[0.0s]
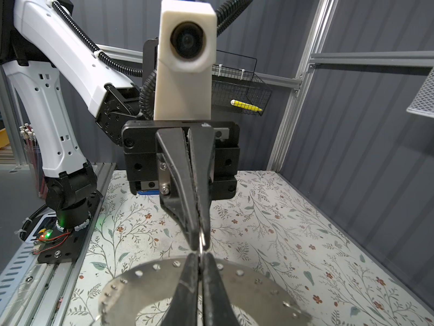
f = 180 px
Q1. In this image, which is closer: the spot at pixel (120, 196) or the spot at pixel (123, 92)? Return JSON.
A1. {"value": "spot at pixel (123, 92)"}

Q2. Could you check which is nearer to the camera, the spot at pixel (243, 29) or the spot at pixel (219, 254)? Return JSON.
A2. {"value": "spot at pixel (219, 254)"}

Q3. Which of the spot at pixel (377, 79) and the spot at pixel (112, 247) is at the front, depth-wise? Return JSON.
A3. {"value": "spot at pixel (112, 247)"}

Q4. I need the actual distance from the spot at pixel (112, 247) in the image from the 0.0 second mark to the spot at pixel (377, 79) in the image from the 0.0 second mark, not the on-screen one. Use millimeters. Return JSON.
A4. {"value_mm": 812}

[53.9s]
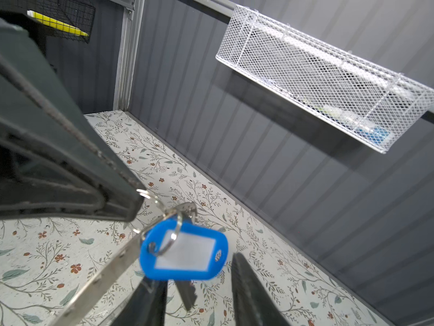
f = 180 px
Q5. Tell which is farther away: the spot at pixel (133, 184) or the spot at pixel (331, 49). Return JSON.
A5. {"value": "spot at pixel (331, 49)"}

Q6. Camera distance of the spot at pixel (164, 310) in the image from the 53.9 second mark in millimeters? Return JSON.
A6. {"value_mm": 69}

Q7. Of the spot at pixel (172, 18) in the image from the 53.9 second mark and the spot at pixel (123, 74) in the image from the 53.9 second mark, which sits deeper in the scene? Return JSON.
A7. {"value": "spot at pixel (123, 74) in the image from the 53.9 second mark"}

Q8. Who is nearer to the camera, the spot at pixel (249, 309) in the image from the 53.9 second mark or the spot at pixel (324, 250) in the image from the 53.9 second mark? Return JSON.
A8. {"value": "spot at pixel (249, 309) in the image from the 53.9 second mark"}

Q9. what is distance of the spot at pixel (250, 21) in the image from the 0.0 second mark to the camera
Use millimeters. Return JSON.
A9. {"value_mm": 635}

